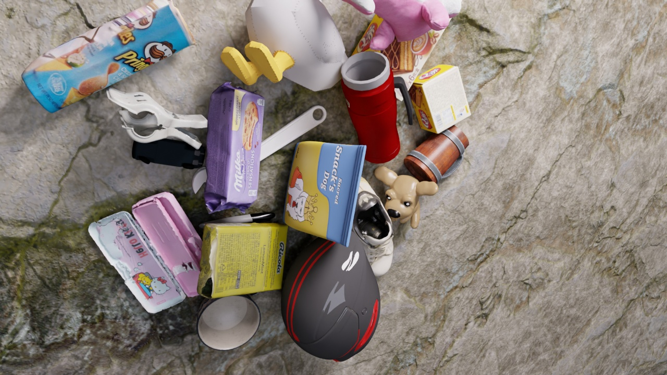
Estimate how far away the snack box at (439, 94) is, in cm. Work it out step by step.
Edges: (430, 68), (447, 128)
Actual size ~ 12.1 cm
Size in pixels = sqrt((447 - 430)**2 + (128 - 68)**2) = 62 px
Focal length ~ 480 px
Depth = focal length * actual size / size in pixels = 480 * 12.1 / 62 = 93.7 cm
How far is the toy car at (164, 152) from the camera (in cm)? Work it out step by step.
Edges: (132, 147), (205, 157)
Actual size ~ 11.9 cm
Size in pixels = sqrt((205 - 132)**2 + (157 - 147)**2) = 74 px
Depth = focal length * actual size / size in pixels = 480 * 11.9 / 74 = 77.2 cm
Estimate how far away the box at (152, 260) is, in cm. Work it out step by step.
Edges: (138, 202), (196, 296)
Actual size ~ 18.9 cm
Size in pixels = sqrt((196 - 138)**2 + (296 - 202)**2) = 110 px
Depth = focal length * actual size / size in pixels = 480 * 18.9 / 110 = 82.5 cm
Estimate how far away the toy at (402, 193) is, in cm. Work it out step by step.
Edges: (374, 171), (438, 191)
Actual size ~ 13.3 cm
Size in pixels = sqrt((438 - 374)**2 + (191 - 171)**2) = 67 px
Depth = focal length * actual size / size in pixels = 480 * 13.3 / 67 = 95.3 cm
